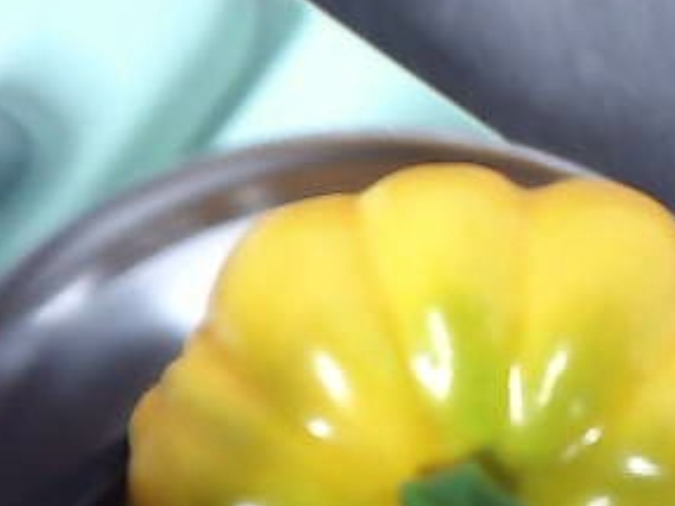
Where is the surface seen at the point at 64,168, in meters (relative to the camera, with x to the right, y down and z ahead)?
(-0.051, -0.016, 0.210)

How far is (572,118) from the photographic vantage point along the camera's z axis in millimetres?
298

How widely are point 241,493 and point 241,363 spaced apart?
1.3cm

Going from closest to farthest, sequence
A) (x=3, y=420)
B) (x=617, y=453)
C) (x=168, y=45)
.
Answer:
(x=617, y=453) → (x=3, y=420) → (x=168, y=45)

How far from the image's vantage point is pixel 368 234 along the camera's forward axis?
0.106 m

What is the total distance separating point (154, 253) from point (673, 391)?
0.099 metres

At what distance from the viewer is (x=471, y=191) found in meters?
0.106

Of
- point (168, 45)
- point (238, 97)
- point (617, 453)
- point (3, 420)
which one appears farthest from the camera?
point (238, 97)

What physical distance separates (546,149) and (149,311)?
0.152 m

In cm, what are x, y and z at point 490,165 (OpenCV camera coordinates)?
(2.6, -1.5, 17.7)

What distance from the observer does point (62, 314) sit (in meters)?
0.171

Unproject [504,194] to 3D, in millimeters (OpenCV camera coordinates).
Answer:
(17, -6, 107)

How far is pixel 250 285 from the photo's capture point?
0.350 ft

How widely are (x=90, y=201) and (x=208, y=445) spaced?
4.77 inches

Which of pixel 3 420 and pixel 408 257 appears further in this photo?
pixel 3 420

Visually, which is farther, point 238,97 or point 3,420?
point 238,97

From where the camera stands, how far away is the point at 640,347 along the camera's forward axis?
97 millimetres

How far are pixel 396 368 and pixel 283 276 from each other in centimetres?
1.5

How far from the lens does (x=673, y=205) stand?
0.294m

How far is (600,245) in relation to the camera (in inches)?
4.01

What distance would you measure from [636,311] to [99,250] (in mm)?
93

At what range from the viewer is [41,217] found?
0.688 ft
